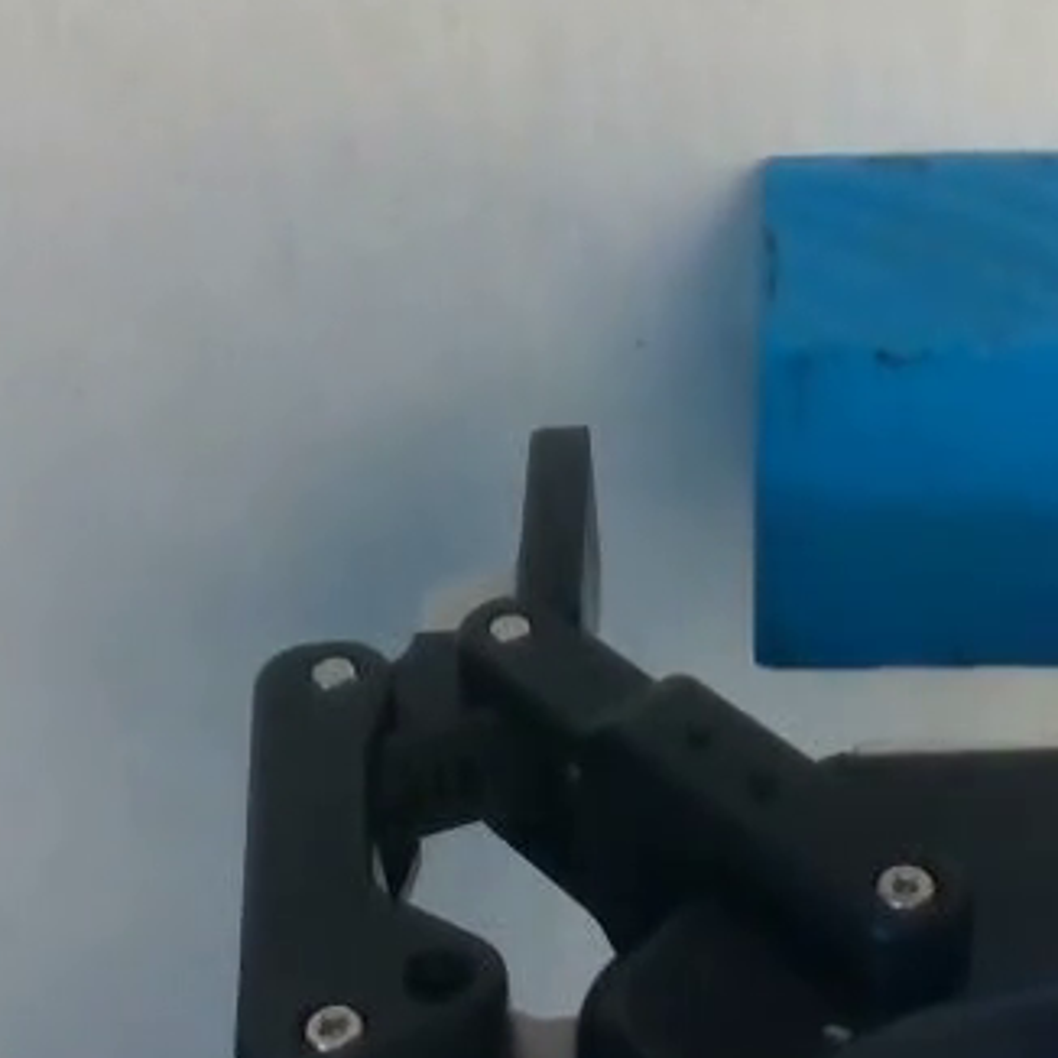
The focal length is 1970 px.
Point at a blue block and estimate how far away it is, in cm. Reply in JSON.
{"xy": [968, 319], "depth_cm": 23.5}
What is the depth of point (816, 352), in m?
0.232
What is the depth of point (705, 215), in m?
0.275
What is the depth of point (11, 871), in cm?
36.5
